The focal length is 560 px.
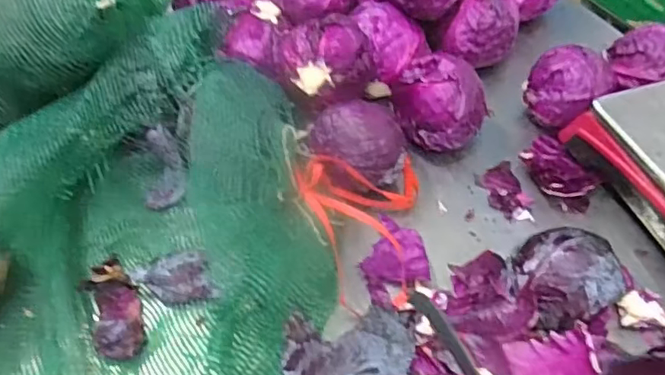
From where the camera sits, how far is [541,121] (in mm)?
704

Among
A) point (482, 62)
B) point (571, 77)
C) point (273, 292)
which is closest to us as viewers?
point (273, 292)

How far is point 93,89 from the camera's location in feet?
2.002

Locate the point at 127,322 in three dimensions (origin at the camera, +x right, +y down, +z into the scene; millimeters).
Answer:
(-205, 134, 561)

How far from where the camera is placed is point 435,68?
2.170 ft

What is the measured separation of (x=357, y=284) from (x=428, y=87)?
241 mm

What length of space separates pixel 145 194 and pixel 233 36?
0.731ft

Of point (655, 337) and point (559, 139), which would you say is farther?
point (559, 139)

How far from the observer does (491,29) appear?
0.742m

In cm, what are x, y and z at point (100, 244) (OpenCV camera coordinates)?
(-26.3, 6.4, 63.2)

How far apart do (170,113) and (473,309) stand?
39.1 cm

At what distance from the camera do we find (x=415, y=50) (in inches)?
28.43

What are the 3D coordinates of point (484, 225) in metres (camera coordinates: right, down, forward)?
(0.171, 0.043, 0.637)

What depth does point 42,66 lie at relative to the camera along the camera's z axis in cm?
59.5

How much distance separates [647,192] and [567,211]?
95 millimetres

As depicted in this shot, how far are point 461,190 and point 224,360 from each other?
0.341 metres

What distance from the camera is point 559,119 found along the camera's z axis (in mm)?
685

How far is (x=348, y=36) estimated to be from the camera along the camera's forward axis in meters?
0.633

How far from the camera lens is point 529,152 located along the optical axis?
0.678 m

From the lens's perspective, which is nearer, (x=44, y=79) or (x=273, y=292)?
(x=273, y=292)

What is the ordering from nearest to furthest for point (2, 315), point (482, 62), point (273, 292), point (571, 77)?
point (273, 292), point (2, 315), point (571, 77), point (482, 62)

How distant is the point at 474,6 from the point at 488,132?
0.169m
